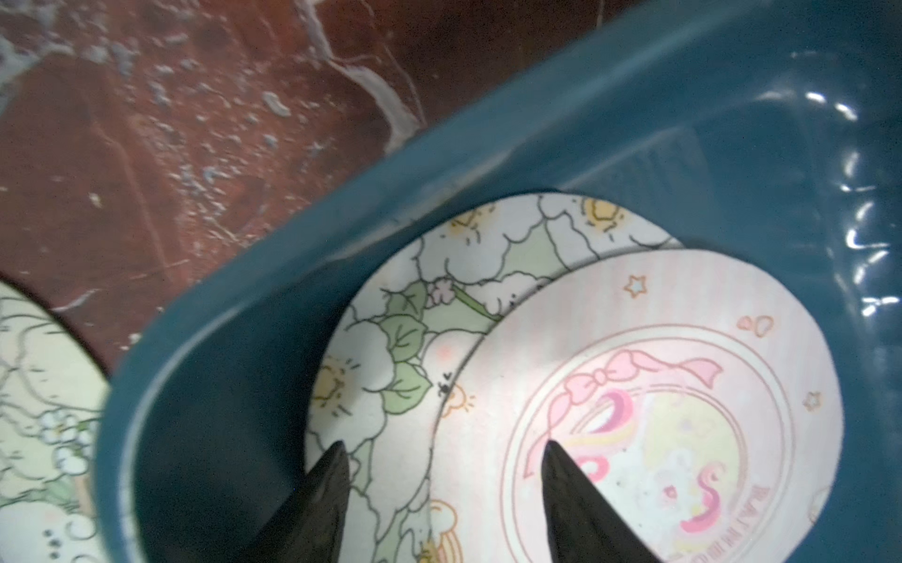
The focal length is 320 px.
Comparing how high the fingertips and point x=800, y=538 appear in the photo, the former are higher.
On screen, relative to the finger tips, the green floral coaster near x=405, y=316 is higher.
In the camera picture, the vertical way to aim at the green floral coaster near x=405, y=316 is up.
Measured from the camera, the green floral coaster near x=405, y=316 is 11.6 centimeters away.
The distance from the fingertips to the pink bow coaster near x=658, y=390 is 9.0 centimeters.
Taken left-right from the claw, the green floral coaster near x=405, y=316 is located 1.4 centimeters left.
